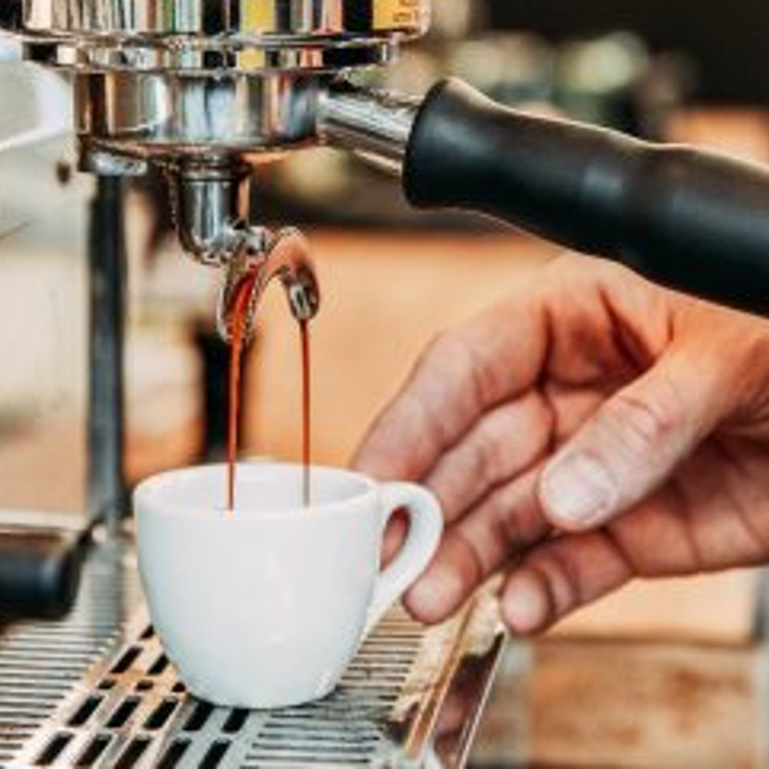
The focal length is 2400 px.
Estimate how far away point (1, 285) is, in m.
0.734
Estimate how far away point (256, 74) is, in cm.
61.9
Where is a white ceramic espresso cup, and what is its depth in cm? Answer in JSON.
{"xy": [272, 575], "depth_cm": 64.5}
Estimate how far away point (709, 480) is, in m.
0.846
